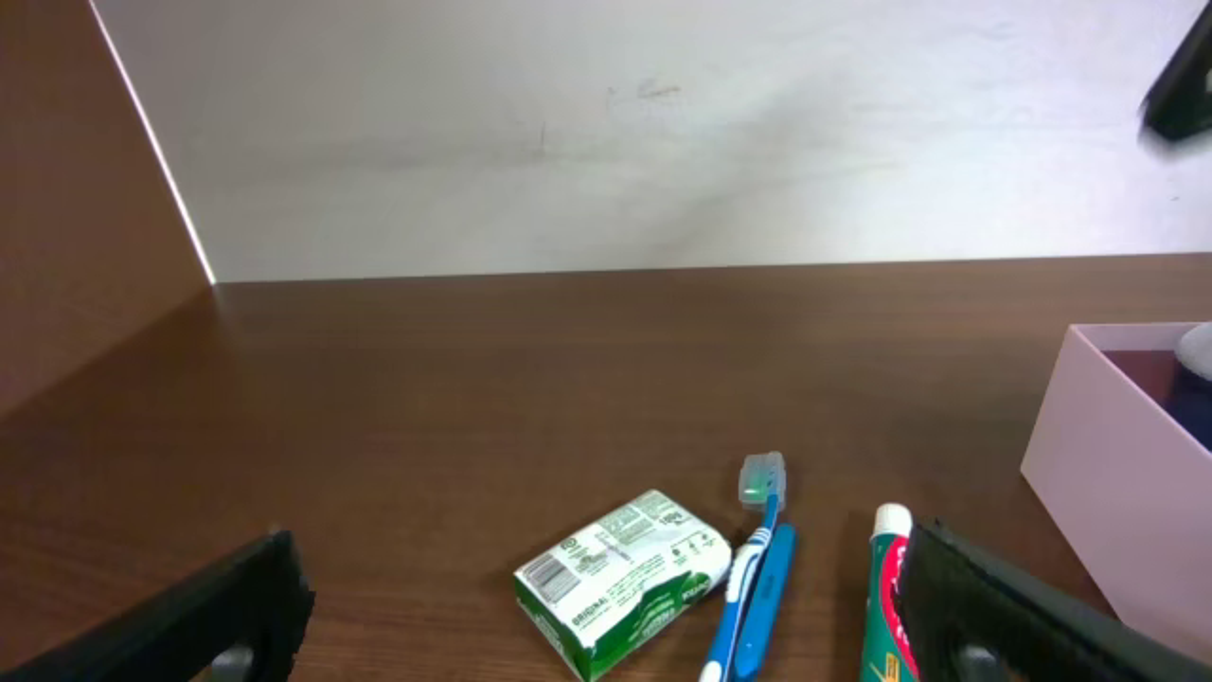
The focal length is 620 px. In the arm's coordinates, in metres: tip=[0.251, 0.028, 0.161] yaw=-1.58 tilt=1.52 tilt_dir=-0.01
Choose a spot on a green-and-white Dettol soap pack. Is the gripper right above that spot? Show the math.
Green-and-white Dettol soap pack: at (612, 584)
Spot straight below the gripper: below the image
Gap right in the image: about -0.008 m
Gap up in the image: about 0.108 m
Image right, in the arm's axes = (cos(yaw), sin(yaw)) = (cos(-1.58), sin(-1.58)) = (-0.009, -1.000)
Image up, in the arm's axes = (-sin(yaw), cos(yaw)) = (1.000, -0.009)
Move = gap right * image right + gap up * image up = -0.008 * (-0.009, -1.000) + 0.108 * (1.000, -0.009) = (0.108, 0.007) m
New position = tip + move = (0.251, 0.028) + (0.108, 0.007) = (0.359, 0.035) m
Length of the move = sqrt(0.108^2 + 0.007^2) = 0.108 m
Lined up (within 0.02 m)? 0.108 >= 0.02, so no
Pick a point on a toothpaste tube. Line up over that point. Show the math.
Toothpaste tube: at (885, 650)
Spot straight below the gripper: below the image
Gap right in the image: about 0.097 m
Gap up in the image: about 0.083 m
Image right, in the arm's axes = (cos(yaw), sin(yaw)) = (cos(-1.58), sin(-1.58)) = (-0.009, -1.000)
Image up, in the arm's axes = (-sin(yaw), cos(yaw)) = (1.000, -0.009)
Move = gap right * image right + gap up * image up = 0.097 * (-0.009, -1.000) + 0.083 * (1.000, -0.009) = (0.082, -0.098) m
New position = tip + move = (0.251, 0.028) + (0.082, -0.098) = (0.333, -0.070) m
Length of the move = sqrt(0.082^2 + (-0.098)^2) = 0.128 m
Lined up to begin with (within 0.02 m)? 0.128 >= 0.02, so no
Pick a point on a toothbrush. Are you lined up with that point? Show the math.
Toothbrush: at (764, 472)
Spot straight below the gripper: below the image
Gap right in the image: about 0.073 m
Gap up in the image: about 0.191 m
Image right, in the arm's axes = (cos(yaw), sin(yaw)) = (cos(-1.58), sin(-1.58)) = (-0.009, -1.000)
Image up, in the arm's axes = (-sin(yaw), cos(yaw)) = (1.000, -0.009)
Move = gap right * image right + gap up * image up = 0.073 * (-0.009, -1.000) + 0.191 * (1.000, -0.009) = (0.190, -0.075) m
New position = tip + move = (0.251, 0.028) + (0.190, -0.075) = (0.441, -0.047) m
Length of the move = sqrt(0.190^2 + (-0.075)^2) = 0.204 m
Lined up (within 0.02 m)? 0.204 >= 0.02, so no
